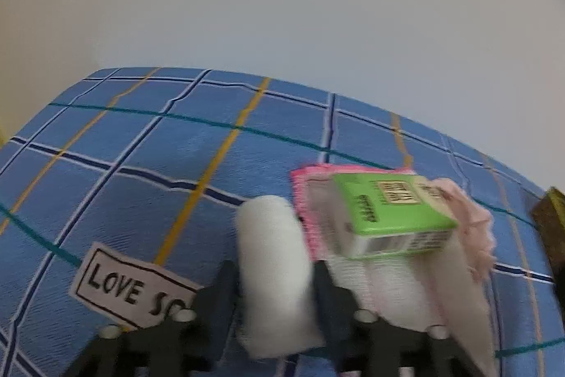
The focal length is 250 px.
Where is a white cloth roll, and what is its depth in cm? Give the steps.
Pixel: (269, 245)
Edge pixels: (239, 281), (312, 270)
Size in pixels = √((312 − 239)² + (281 − 270)²) = 74 px
Physical size ≈ 3.2 cm
Depth = focal length × physical size / size in pixels = 250 × 3.2 / 74 = 10.8 cm
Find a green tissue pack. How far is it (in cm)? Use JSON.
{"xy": [389, 211], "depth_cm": 11.7}
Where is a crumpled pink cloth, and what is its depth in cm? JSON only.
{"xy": [475, 223], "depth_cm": 14.4}
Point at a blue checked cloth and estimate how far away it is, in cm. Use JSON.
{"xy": [125, 165], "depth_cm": 16.1}
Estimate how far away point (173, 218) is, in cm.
13.8
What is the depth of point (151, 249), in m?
0.12
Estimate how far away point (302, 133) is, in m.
0.20
